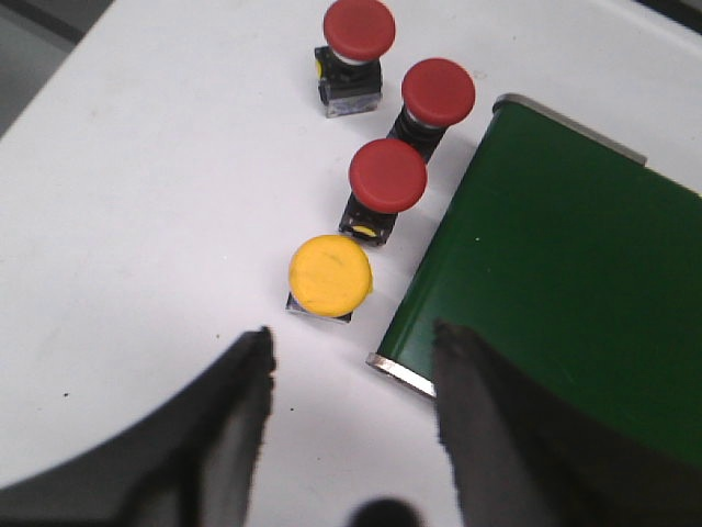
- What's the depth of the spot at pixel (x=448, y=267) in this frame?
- That's 25.6 centimetres.
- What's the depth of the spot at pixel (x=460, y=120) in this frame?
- That's 27.3 centimetres.
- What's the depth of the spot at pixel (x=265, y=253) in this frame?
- That's 31.9 centimetres.
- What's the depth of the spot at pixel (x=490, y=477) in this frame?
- That's 9.0 centimetres.
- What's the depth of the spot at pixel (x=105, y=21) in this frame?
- That's 34.5 centimetres.
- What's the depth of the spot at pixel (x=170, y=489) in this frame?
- That's 6.6 centimetres.
